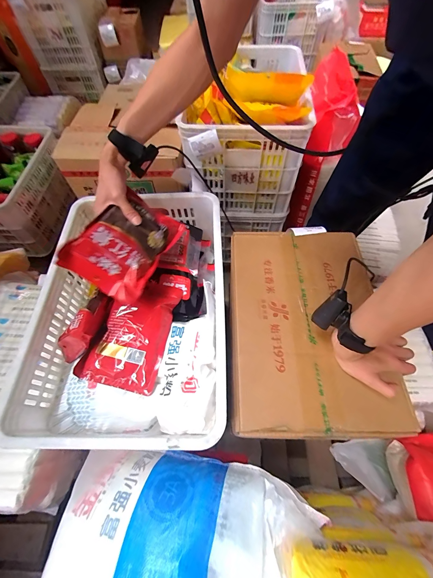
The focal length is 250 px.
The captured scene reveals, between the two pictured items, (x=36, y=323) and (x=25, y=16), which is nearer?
(x=36, y=323)

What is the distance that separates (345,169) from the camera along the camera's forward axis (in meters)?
0.678

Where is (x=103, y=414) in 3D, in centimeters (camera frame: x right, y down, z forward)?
(-21.0, 23.1, 46.6)

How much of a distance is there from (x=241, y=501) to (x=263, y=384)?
0.658 ft

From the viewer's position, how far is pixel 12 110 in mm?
1482

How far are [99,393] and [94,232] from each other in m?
0.298

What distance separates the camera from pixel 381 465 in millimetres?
646

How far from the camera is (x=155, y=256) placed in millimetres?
517

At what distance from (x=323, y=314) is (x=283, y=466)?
24.63 inches

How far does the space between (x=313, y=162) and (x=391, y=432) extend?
2.534ft

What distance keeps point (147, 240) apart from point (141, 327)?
17.7 cm

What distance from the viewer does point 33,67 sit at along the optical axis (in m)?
1.734

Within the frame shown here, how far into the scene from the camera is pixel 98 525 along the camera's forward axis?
42.2 centimetres

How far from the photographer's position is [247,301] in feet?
1.716

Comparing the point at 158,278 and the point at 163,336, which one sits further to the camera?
the point at 158,278

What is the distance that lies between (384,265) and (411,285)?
86.3 cm

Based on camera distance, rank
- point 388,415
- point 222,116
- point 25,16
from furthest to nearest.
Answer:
point 25,16 > point 222,116 > point 388,415

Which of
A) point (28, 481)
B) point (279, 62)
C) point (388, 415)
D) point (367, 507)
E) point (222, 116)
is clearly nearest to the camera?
point (388, 415)

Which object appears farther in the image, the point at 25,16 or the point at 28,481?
the point at 25,16

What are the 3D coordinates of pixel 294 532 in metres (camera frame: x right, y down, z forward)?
(0.122, 0.379, 0.393)

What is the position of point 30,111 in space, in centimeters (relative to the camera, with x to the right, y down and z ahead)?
(-113.4, -108.0, 153.4)

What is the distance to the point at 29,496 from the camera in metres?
0.521

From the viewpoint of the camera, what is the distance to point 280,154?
2.271ft
